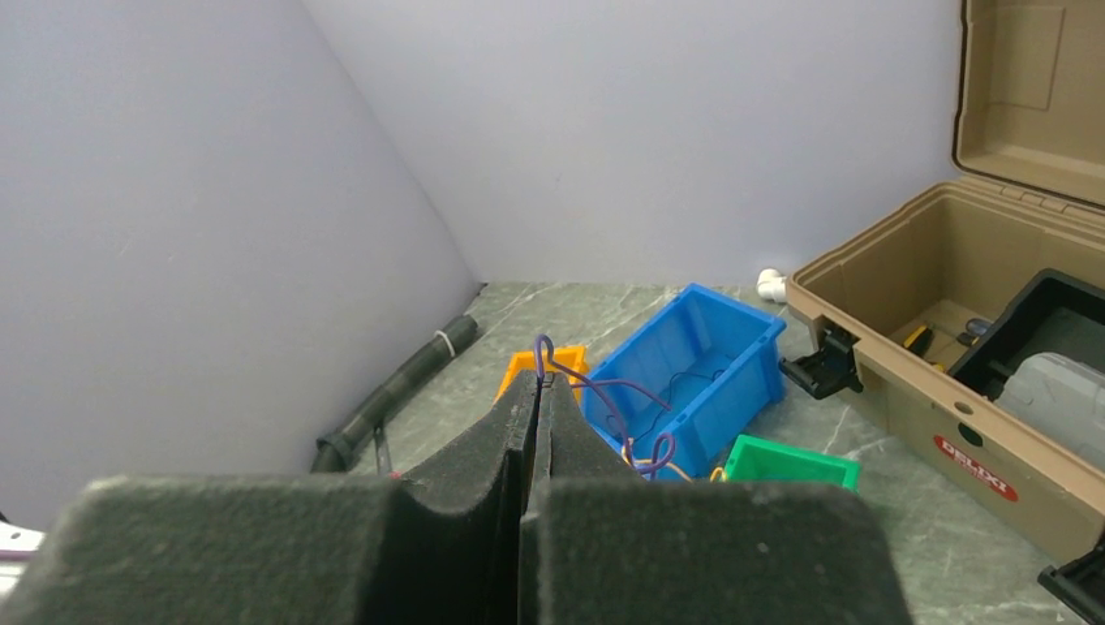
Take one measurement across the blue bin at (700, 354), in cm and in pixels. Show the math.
Actual size ≈ 17.7 cm
Edge pixels: (649, 320), (743, 428)
Apparent size = √((743 − 649)² + (428 − 320)²) = 143 px
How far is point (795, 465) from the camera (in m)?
0.574
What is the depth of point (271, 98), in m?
0.867
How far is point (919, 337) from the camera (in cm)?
67.7
